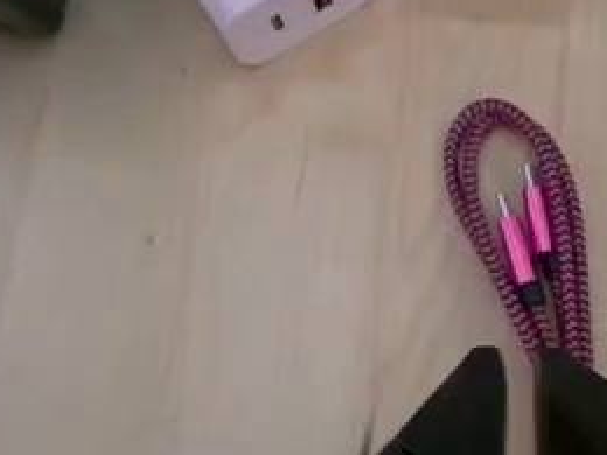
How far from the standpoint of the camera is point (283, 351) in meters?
0.190

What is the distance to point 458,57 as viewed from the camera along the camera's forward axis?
0.202 m

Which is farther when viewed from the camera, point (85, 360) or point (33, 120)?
point (33, 120)

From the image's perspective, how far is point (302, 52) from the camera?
8.31 inches

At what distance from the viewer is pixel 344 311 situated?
19.0 centimetres

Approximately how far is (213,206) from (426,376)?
0.071 metres

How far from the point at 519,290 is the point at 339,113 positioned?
0.068m

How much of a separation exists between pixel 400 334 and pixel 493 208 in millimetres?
40

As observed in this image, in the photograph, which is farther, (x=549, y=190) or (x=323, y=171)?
(x=323, y=171)

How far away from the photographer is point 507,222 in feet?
0.591

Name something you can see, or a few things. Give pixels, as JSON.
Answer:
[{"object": "maroon cord", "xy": [526, 257]}]

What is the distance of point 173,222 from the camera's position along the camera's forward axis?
205 mm

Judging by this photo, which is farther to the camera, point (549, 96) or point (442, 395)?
point (549, 96)

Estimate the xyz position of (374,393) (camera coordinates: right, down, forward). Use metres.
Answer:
(0.018, 0.041, 0.183)

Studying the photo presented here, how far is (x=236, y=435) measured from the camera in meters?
0.187

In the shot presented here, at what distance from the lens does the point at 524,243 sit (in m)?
0.178

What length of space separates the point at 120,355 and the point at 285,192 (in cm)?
5.8

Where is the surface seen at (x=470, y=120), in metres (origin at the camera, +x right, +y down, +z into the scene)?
(0.044, -0.028, 0.195)
